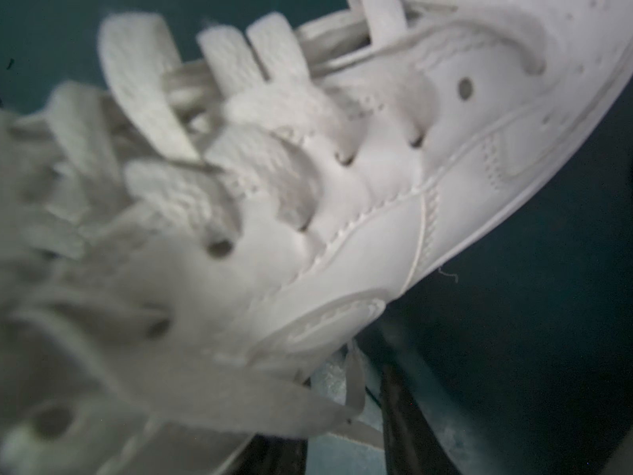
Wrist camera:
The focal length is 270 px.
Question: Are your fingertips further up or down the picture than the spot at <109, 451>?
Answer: up

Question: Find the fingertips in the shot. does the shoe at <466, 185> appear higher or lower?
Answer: higher

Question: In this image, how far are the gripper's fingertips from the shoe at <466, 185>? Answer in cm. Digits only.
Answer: 7.3

